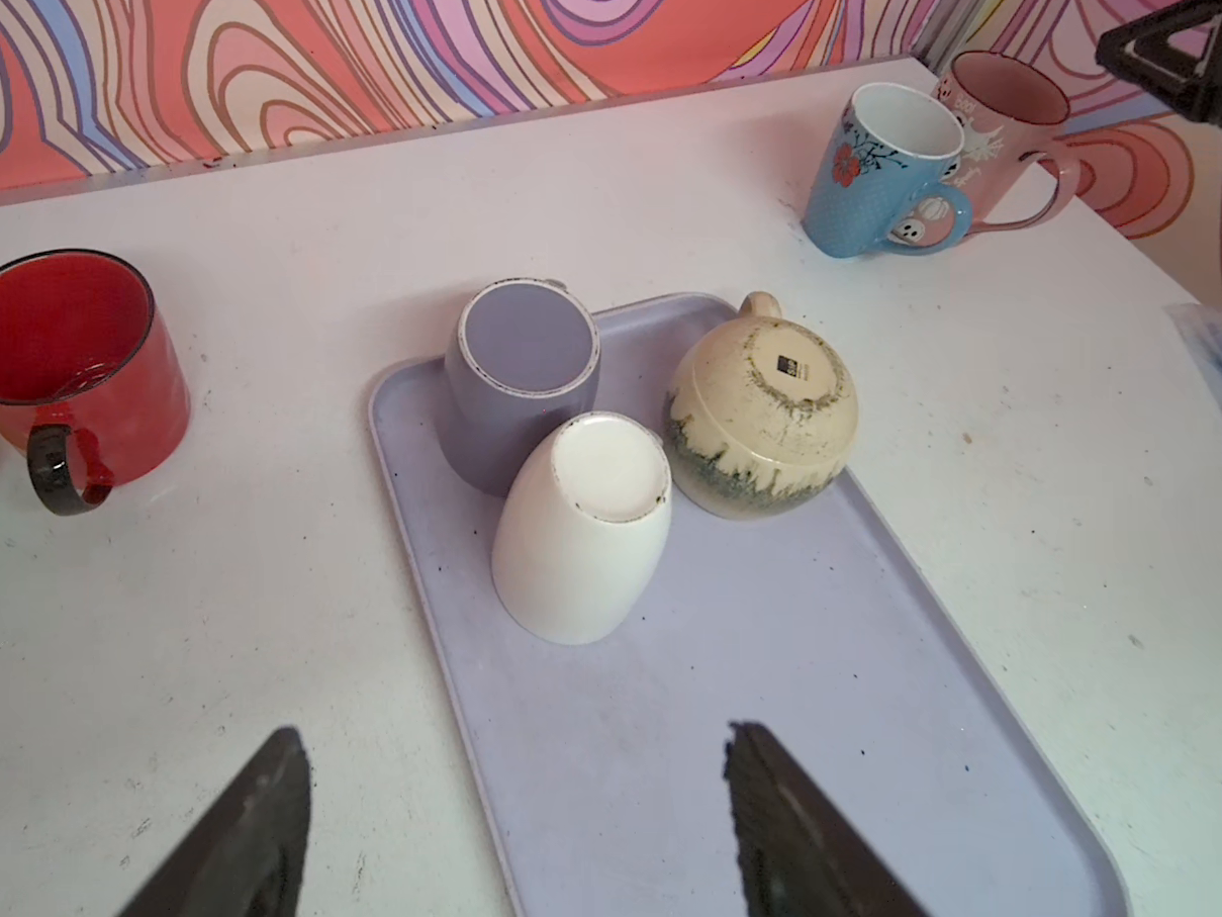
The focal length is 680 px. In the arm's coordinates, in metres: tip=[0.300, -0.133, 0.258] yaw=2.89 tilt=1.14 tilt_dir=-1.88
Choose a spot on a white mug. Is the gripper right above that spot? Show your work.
White mug: pixel (584, 517)
Spot straight below the gripper: (436, 899)
Gap right in the picture ≈ 0.049 m
Gap up in the picture ≈ 0.115 m
Picture right, in the arm's axes = (cos(yaw), sin(yaw)) = (cos(2.89), sin(2.89)) = (-0.969, 0.249)
Picture up, in the arm's axes = (-sin(yaw), cos(yaw)) = (-0.249, -0.969)
Move = gap right · picture right + gap up · picture up = 0.049 · (-0.969, 0.249) + 0.115 · (-0.249, -0.969) = (-0.076, -0.099) m
Target = tip + move = (0.300, -0.133) + (-0.076, -0.099) = (0.224, -0.232) m
Distance to move = √((-0.076)² + (-0.099)²) = 0.125 m
Lined up (within 0.02 m)? 0.125 ≥ 0.02, so no
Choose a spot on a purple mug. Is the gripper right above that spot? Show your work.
Purple mug: pixel (524, 353)
Spot straight below the gripper: (436, 899)
Gap right in the picture ≈ 0.027 m
Gap up in the picture ≈ 0.205 m
Picture right, in the arm's axes = (cos(yaw), sin(yaw)) = (cos(2.89), sin(2.89)) = (-0.969, 0.249)
Picture up, in the arm's axes = (-sin(yaw), cos(yaw)) = (-0.249, -0.969)
Move = gap right · picture right + gap up · picture up = 0.027 · (-0.969, 0.249) + 0.205 · (-0.249, -0.969) = (-0.077, -0.192) m
Target = tip + move = (0.300, -0.133) + (-0.077, -0.192) = (0.223, -0.325) m
Distance to move = √((-0.077)² + (-0.192)²) = 0.207 m
Lined up (within 0.02 m)? 0.207 ≥ 0.02, so no
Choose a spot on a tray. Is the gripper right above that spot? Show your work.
Tray: pixel (786, 627)
Spot straight below the gripper: (436, 899)
Gap right in the picture ≈ 0.182 m
Gap up in the picture ≈ 0.112 m
Picture right, in the arm's axes = (cos(yaw), sin(yaw)) = (cos(2.89), sin(2.89)) = (-0.969, 0.249)
Picture up, in the arm's axes = (-sin(yaw), cos(yaw)) = (-0.249, -0.969)
Move = gap right · picture right + gap up · picture up = 0.182 · (-0.969, 0.249) + 0.112 · (-0.249, -0.969) = (-0.204, -0.063) m
Target = tip + move = (0.300, -0.133) + (-0.204, -0.063) = (0.096, -0.196) m
Distance to move = √((-0.204)² + (-0.063)²) = 0.214 m
Lined up (within 0.02 m)? 0.214 ≥ 0.02, so no
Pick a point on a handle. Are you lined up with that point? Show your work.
Handle: pixel (52, 479)
Spot straight below the gripper: (436, 899)
Gap right in the picture ≈ -0.176 m
Gap up in the picture ≈ 0.133 m
Picture right, in the arm's axes = (cos(yaw), sin(yaw)) = (cos(2.89), sin(2.89)) = (-0.969, 0.249)
Picture up, in the arm's axes = (-sin(yaw), cos(yaw)) = (-0.249, -0.969)
Move = gap right · picture right + gap up · picture up = -0.176 · (-0.969, 0.249) + 0.133 · (-0.249, -0.969) = (0.137, -0.173) m
Target = tip + move = (0.300, -0.133) + (0.137, -0.173) = (0.437, -0.306) m
Distance to move = √(0.137² + (-0.173)²) = 0.221 m
Lined up (within 0.02 m)? 0.221 ≥ 0.02, so no
